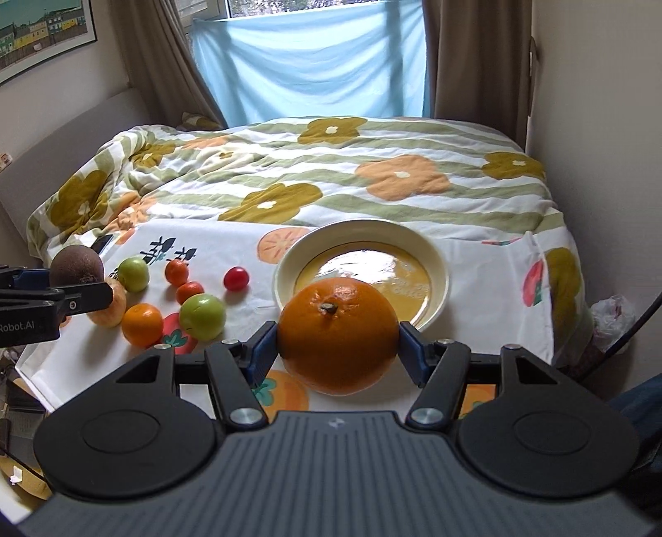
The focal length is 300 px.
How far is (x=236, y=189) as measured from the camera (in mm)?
984

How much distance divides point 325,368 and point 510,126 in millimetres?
1554

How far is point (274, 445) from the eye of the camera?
0.048 m

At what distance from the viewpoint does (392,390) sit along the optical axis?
27.0 centimetres

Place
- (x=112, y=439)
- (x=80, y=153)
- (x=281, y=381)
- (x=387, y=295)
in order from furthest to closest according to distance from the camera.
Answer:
(x=80, y=153)
(x=387, y=295)
(x=281, y=381)
(x=112, y=439)

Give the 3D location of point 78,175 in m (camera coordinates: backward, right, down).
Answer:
(-0.829, -0.961, -0.293)

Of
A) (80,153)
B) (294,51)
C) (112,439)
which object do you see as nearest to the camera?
(112,439)

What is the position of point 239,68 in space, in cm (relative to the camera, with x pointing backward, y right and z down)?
(-147.0, -54.4, -105.4)

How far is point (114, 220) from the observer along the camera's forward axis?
94.9cm

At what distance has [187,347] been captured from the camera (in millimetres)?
327

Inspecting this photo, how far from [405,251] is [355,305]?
0.939 ft

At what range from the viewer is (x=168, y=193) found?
104.6 cm

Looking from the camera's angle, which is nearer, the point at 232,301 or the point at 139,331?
the point at 139,331

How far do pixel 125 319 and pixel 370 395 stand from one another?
0.299 metres

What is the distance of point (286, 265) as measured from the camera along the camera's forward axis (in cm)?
37.0

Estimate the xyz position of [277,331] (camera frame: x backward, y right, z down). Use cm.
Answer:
(-12.9, -2.5, 3.3)

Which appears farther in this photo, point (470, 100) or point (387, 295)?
point (470, 100)

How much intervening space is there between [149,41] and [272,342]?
200.7cm

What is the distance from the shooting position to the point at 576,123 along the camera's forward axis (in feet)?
2.447

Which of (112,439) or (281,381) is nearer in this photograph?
(112,439)

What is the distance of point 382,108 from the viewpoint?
59.64 inches

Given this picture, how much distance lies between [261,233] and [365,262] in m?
0.179

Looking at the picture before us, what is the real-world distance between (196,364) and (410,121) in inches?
50.62
